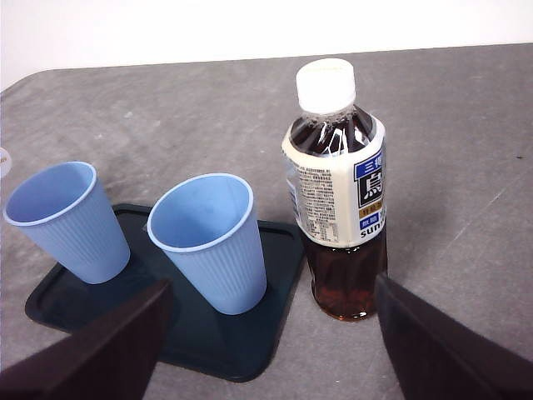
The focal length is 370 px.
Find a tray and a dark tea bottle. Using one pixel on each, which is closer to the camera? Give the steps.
Tray: at (217, 342), depth ~ 31.5 cm
Dark tea bottle: at (337, 196), depth ~ 21.5 cm
Comparison: 21.5 < 31.5
Answer: dark tea bottle
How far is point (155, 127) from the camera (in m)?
0.602
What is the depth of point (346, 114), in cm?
20.2
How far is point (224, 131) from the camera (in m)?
0.558
